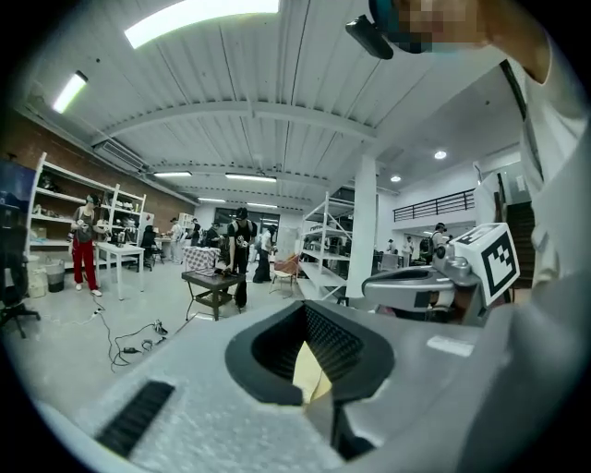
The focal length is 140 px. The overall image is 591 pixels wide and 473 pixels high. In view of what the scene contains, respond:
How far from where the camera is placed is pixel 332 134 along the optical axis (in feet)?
6.431

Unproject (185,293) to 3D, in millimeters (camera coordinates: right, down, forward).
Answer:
(-2174, 1149, 2078)

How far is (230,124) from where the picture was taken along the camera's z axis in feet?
5.844

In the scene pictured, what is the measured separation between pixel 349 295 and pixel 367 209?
1.295 meters

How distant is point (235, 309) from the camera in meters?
2.025

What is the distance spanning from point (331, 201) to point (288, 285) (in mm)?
2657

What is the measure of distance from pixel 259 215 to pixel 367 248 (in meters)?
4.718

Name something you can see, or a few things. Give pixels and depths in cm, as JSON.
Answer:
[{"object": "black table", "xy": [213, 281], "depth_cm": 138.8}]

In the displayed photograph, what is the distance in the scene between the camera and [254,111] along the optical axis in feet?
4.461

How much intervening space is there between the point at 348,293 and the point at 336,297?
2.479ft

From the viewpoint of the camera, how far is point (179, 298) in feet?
5.984

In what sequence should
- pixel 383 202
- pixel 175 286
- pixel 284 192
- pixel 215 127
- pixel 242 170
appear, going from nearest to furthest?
pixel 215 127 → pixel 175 286 → pixel 242 170 → pixel 284 192 → pixel 383 202

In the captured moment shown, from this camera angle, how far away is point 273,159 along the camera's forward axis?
283.6 cm

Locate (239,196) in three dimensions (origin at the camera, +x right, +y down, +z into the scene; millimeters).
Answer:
(-2319, -1404, 5019)

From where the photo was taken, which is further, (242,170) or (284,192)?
(284,192)

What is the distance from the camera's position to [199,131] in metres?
1.849

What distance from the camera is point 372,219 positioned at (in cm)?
191.1

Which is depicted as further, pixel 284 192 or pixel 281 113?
pixel 284 192
